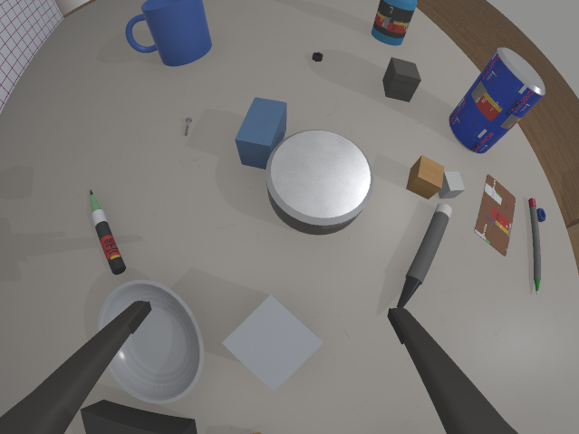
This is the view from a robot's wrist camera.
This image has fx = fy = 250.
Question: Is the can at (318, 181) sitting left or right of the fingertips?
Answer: Right

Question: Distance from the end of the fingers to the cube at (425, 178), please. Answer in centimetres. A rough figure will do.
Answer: Roughly 18 centimetres

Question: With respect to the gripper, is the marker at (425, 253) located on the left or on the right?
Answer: Right

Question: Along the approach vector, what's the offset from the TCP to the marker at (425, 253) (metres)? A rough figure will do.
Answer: Roughly 0.10 metres

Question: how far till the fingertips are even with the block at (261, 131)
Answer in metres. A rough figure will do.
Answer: Roughly 0.13 metres

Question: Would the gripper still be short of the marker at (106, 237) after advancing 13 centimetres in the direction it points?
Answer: No

